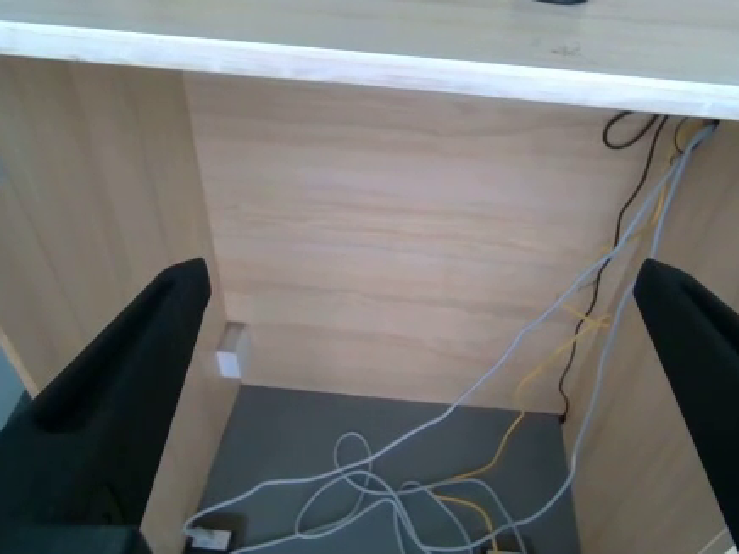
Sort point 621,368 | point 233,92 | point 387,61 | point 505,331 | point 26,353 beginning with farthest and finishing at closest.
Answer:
point 505,331, point 621,368, point 233,92, point 26,353, point 387,61

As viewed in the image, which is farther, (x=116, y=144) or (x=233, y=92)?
(x=233, y=92)

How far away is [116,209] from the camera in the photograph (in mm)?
651

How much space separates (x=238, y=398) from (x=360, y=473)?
32.0 cm

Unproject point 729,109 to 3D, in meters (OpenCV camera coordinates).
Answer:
(0.176, -0.082, 0.271)

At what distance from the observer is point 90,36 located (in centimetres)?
28.2

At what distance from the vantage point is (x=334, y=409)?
122.9 cm

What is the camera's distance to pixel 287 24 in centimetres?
30.2

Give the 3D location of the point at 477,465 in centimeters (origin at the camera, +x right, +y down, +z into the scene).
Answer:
(22.3, 39.0, 114.6)

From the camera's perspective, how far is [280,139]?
858mm

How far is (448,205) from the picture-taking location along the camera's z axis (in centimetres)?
91.0

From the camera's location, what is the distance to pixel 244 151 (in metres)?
0.877

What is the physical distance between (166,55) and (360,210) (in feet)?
2.143

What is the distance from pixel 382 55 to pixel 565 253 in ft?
2.473

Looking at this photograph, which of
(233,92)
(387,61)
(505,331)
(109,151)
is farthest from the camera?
(505,331)

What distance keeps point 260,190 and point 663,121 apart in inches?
24.21

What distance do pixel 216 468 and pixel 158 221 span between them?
1.969 feet

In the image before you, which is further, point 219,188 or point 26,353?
point 219,188

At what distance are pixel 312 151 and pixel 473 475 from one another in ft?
2.354

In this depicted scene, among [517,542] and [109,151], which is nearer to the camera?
[109,151]

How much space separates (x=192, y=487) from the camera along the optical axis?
1.053 m

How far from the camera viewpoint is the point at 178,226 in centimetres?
84.7

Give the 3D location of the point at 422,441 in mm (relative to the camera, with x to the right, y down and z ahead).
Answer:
(113, 349, 1180)
